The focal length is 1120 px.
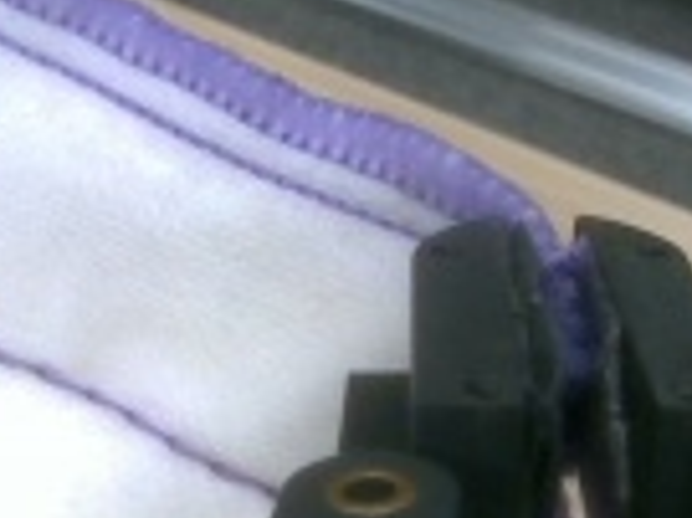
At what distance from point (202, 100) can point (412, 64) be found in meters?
1.15

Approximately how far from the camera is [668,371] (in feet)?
0.25

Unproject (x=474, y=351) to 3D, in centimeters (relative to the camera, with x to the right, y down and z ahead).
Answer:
(1.0, 0.7, 8.2)

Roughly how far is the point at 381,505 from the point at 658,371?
0.02 meters

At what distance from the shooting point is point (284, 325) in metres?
0.13

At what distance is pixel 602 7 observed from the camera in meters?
1.27

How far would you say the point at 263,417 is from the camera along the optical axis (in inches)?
5.07

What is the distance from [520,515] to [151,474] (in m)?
0.07

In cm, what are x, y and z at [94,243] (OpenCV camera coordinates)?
(-2.8, -0.2, 12.7)

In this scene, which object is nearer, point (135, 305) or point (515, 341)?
point (515, 341)

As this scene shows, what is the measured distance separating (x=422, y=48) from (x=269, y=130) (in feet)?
3.82

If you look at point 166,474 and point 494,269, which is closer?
point 494,269

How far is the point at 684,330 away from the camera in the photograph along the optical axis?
3.27 inches

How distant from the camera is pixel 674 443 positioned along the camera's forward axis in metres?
0.07

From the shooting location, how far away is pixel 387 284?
0.12m

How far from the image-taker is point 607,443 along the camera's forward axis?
8.2 cm

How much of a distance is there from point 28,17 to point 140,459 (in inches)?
2.00

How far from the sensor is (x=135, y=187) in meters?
0.12

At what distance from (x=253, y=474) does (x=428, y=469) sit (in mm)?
62

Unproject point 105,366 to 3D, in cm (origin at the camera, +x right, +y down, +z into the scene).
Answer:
(-2.7, 1.2, 13.1)

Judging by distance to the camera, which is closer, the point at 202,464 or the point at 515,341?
the point at 515,341
